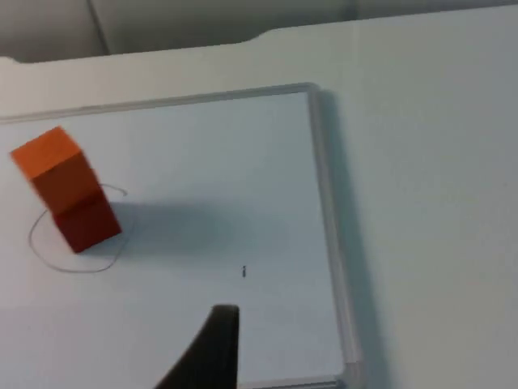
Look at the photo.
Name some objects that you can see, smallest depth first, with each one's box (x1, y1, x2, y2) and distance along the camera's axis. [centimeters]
- orange block: [11, 126, 101, 215], 42.1 cm
- red block: [53, 190, 121, 253], 47.1 cm
- whiteboard: [0, 88, 346, 389], 51.4 cm

